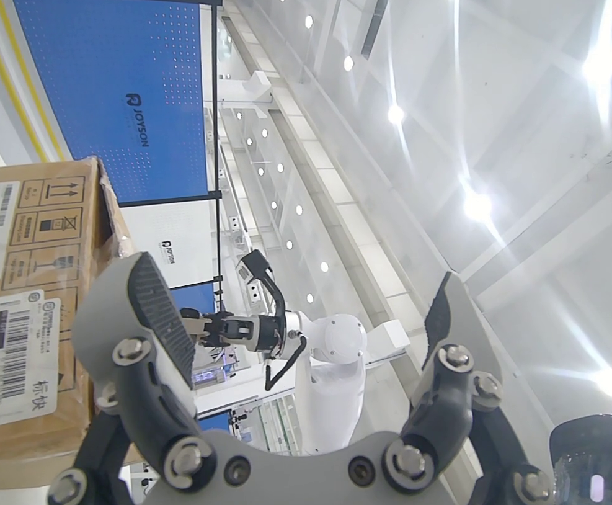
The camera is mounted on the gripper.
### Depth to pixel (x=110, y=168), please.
2.206 metres

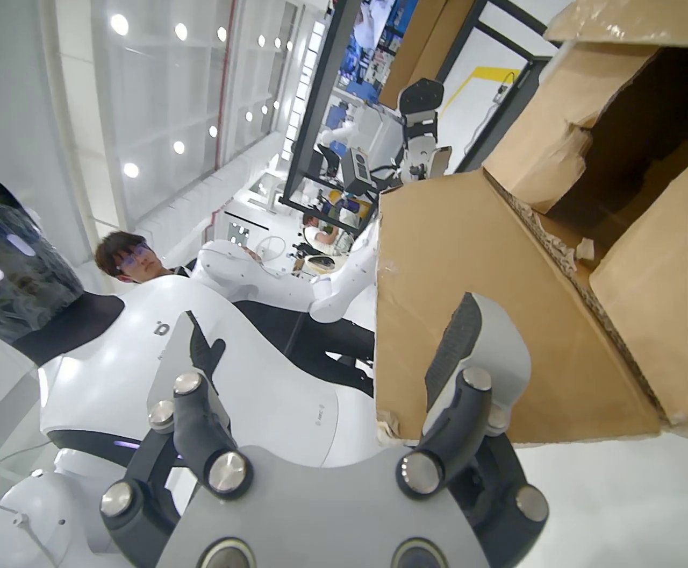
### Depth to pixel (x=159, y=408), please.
0.080 metres

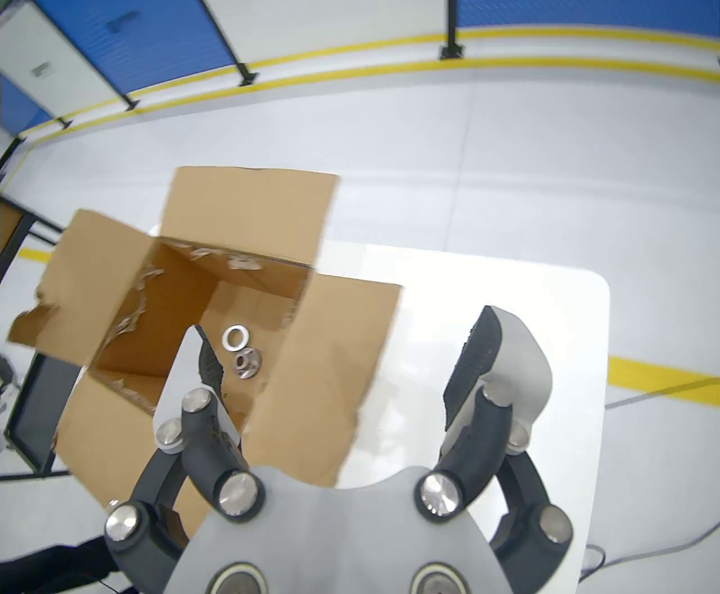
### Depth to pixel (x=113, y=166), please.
2.102 metres

